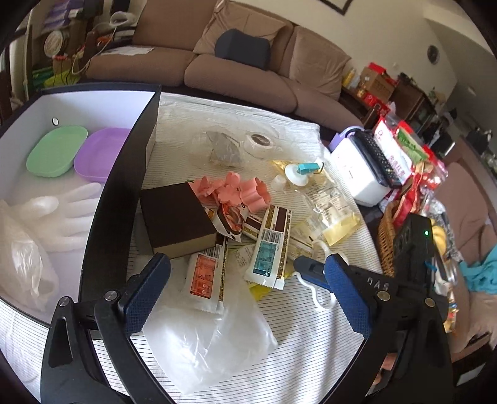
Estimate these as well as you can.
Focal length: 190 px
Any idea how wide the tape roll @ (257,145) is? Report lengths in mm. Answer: Probably around 55 millimeters.
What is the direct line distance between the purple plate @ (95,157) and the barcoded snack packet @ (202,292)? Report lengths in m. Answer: Around 0.272 meters.
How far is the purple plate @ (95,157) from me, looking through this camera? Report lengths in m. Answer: Its depth is about 0.240 meters.
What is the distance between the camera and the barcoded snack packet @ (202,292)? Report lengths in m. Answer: I'd estimate 0.165 meters.
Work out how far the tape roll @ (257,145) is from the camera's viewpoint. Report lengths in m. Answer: About 0.379 meters from the camera.
